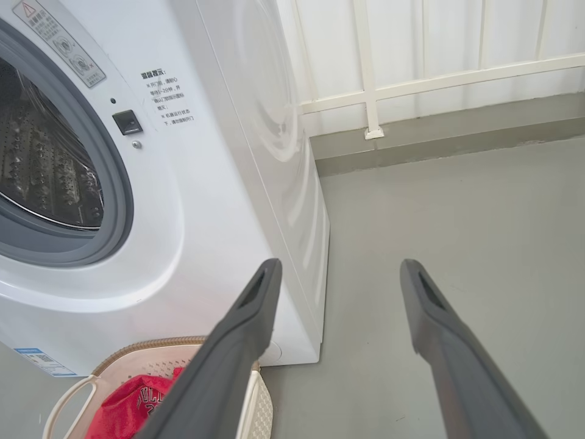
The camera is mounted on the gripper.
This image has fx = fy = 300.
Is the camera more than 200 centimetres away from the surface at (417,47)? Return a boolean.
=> False
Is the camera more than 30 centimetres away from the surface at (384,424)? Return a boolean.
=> True
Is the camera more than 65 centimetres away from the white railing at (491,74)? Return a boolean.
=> True
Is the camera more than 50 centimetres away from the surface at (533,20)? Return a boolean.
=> True
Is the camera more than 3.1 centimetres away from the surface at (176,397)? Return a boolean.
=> True
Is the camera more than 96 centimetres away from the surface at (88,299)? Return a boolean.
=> False
